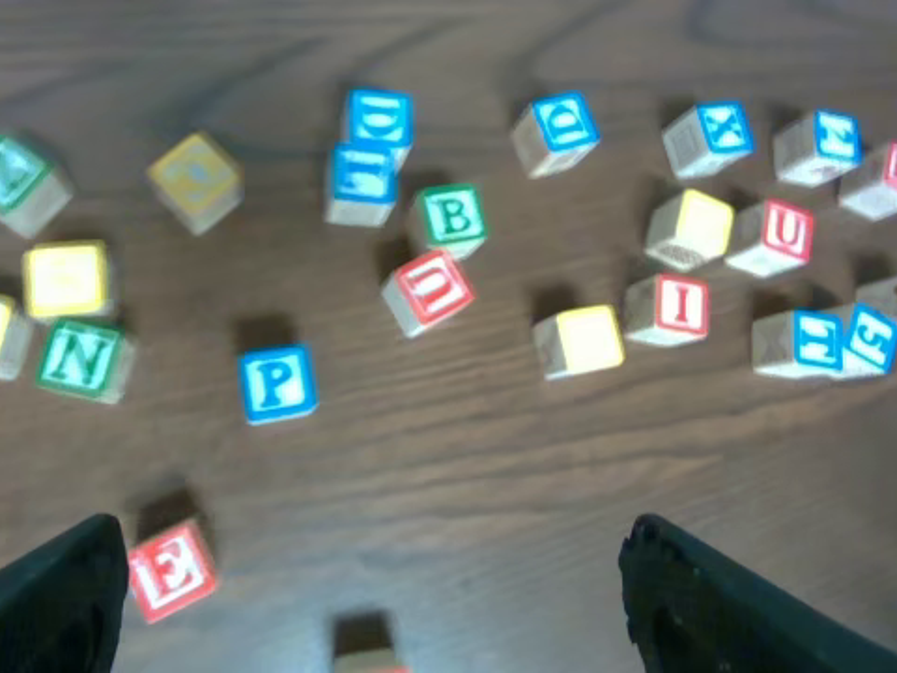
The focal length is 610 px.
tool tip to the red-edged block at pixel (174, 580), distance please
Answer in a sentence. The Euclidean distance from the gripper fingertips to the red-edged block at pixel (174, 580) is 18.6 cm.
